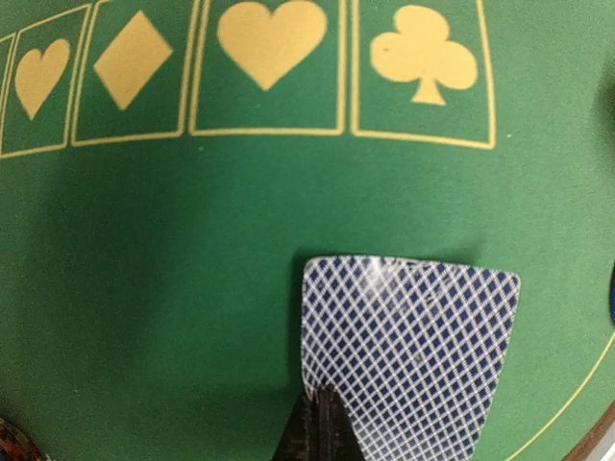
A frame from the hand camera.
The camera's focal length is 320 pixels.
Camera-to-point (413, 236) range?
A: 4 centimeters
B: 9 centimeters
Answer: B
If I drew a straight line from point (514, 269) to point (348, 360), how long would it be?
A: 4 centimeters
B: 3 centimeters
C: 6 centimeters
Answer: C
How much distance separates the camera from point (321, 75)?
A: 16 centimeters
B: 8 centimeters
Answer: B
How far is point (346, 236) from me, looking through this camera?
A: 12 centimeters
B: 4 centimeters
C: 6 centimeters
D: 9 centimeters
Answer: D
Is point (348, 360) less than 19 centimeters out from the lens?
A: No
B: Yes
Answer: B
